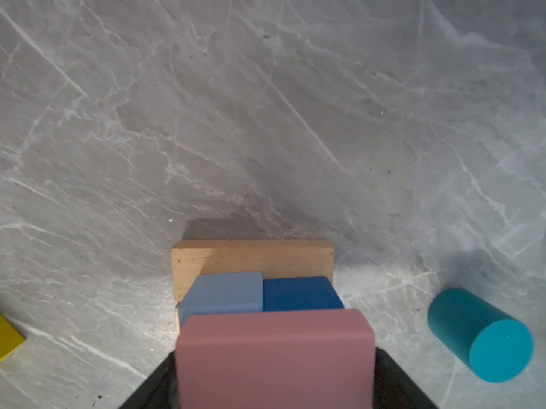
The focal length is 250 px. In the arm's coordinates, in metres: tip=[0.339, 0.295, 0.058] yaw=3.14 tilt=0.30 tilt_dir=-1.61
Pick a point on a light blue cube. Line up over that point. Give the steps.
Light blue cube: at (220, 293)
Where the gripper would land: (275, 363)
Error right in the image ≈ -0.021 m
Error up in the image ≈ 0.023 m
Image right, in the arm's axes = (cos(yaw), sin(yaw)) = (cos(3.14), sin(3.14)) = (-1.000, 0.002)
Image up, in the arm's axes = (-sin(yaw), cos(yaw)) = (-0.002, -1.000)
Move = error right · image right + error up · image up = -0.021 · (-1.000, 0.002) + 0.023 · (-0.002, -1.000) = (0.021, -0.023) m
Target = tip + move = (0.339, 0.295) + (0.021, -0.023) = (0.360, 0.272) m
Distance to move = √(0.021² + (-0.023)²) = 0.031 m
Lined up to begin with (within 0.02 m)? 0.031 ≥ 0.02, so no
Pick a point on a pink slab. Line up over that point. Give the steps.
Pink slab: at (280, 367)
Where the gripper would land: (275, 363)
Error right in the image ≈ 0.001 m
Error up in the image ≈ 0.013 m
Image right, in the arm's axes = (cos(yaw), sin(yaw)) = (cos(3.14), sin(3.14)) = (-1.000, 0.002)
Image up, in the arm's axes = (-sin(yaw), cos(yaw)) = (-0.002, -1.000)
Move = error right · image right + error up · image up = 0.001 · (-1.000, 0.002) + 0.013 · (-0.002, -1.000) = (-0.001, -0.013) m
Target = tip + move = (0.339, 0.295) + (-0.001, -0.013) = (0.338, 0.282) m
Distance to move = √((-0.001)² + (-0.013)²) = 0.013 m
Lined up to begin with (within 0.02 m)? 0.013 < 0.02, so yes
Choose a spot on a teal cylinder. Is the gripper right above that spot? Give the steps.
Teal cylinder: at (485, 337)
Where the gripper would land: (275, 363)
Error right in the image ≈ 0.093 m
Error up in the image ≈ -0.001 m
Image right, in the arm's axes = (cos(yaw), sin(yaw)) = (cos(3.14), sin(3.14)) = (-1.000, 0.002)
Image up, in the arm's axes = (-sin(yaw), cos(yaw)) = (-0.002, -1.000)
Move = error right · image right + error up · image up = 0.093 · (-1.000, 0.002) + (-0.001) · (-0.002, -1.000) = (-0.093, 0.001) m
Target = tip + move = (0.339, 0.295) + (-0.093, 0.001) = (0.246, 0.296) m
Distance to move = √((-0.093)² + 0.001²) = 0.093 m
Lined up (within 0.02 m)? 0.093 ≥ 0.02, so no
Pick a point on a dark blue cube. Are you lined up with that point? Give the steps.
Dark blue cube: at (304, 293)
Where the gripper would land: (275, 363)
Error right in the image ≈ 0.012 m
Error up in the image ≈ 0.020 m
Image right, in the arm's axes = (cos(yaw), sin(yaw)) = (cos(3.14), sin(3.14)) = (-1.000, 0.002)
Image up, in the arm's axes = (-sin(yaw), cos(yaw)) = (-0.002, -1.000)
Move = error right · image right + error up · image up = 0.012 · (-1.000, 0.002) + 0.020 · (-0.002, -1.000) = (-0.012, -0.020) m
Target = tip + move = (0.339, 0.295) + (-0.012, -0.020) = (0.327, 0.275) m
Distance to move = √((-0.012)² + (-0.020)²) = 0.023 m
Lined up (within 0.02 m)? 0.023 ≥ 0.02, so no
